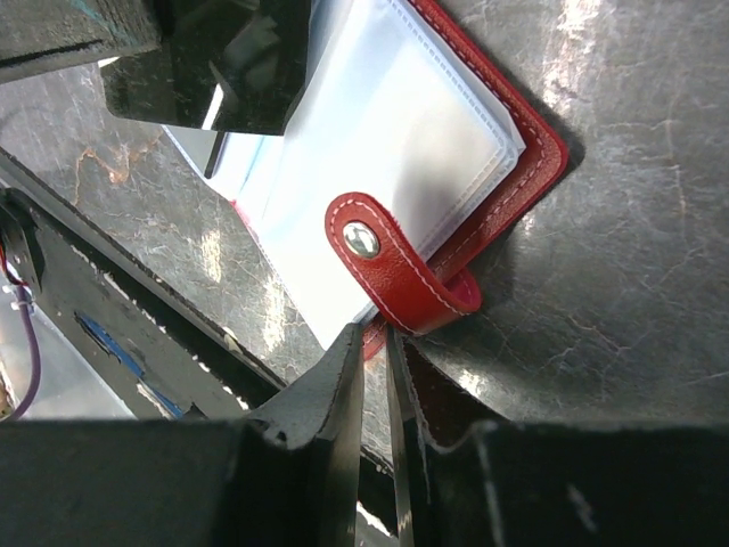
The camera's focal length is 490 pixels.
* **extra camera distance the spot at (428, 227) compared to the spot at (251, 527) (meters):** 0.087
* **measured depth of the spot at (25, 359) (meters):** 0.648
* **deeper object, the spot at (260, 48) vs the spot at (622, 101):** spot at (260, 48)
* **the spot at (21, 187) distance to camera (meters):** 0.391
* **depth at the spot at (318, 107) (meters):** 0.136
* **Euclidean distance the spot at (21, 187) to the spot at (260, 48) (meters):** 0.358
